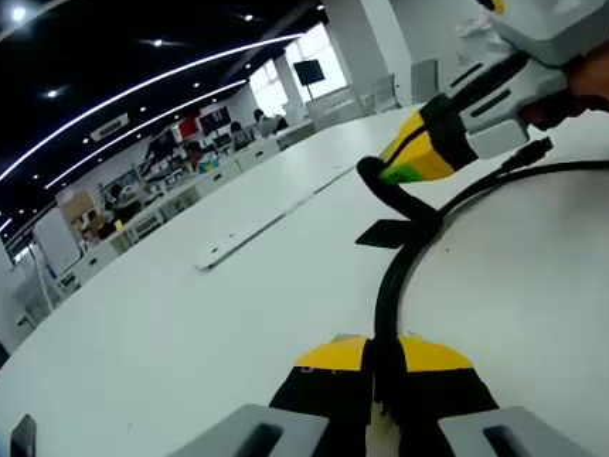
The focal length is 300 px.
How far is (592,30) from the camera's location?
0.209 feet

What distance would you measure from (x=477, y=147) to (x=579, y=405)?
0.443ft

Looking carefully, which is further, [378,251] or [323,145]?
[323,145]

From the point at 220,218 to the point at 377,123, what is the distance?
456 mm

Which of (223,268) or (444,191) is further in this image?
(223,268)

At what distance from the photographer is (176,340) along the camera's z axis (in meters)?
0.225

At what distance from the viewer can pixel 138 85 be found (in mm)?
3858

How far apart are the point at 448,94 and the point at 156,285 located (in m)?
0.403

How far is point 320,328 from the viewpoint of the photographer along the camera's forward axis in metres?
0.165

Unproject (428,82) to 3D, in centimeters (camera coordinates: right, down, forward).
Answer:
(88.0, -107.9, 187.5)

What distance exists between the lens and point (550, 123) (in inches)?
4.51

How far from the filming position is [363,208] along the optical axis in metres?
0.288

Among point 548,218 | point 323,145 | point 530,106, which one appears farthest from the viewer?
point 323,145

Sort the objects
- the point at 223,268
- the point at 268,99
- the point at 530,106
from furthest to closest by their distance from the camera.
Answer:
1. the point at 268,99
2. the point at 223,268
3. the point at 530,106

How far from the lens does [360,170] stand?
0.644 ft

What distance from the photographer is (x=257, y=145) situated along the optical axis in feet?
7.880

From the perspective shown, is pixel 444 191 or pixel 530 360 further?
pixel 444 191

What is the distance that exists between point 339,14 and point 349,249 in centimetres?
438.3

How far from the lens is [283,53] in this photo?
17.260 feet

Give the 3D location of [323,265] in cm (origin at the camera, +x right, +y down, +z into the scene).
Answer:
(1.4, 2.8, 22.6)

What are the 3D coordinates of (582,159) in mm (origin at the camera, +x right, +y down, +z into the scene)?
(224, -52, 160)

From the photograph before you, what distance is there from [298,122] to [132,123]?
14.510 feet

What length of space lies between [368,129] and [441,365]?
0.693 meters
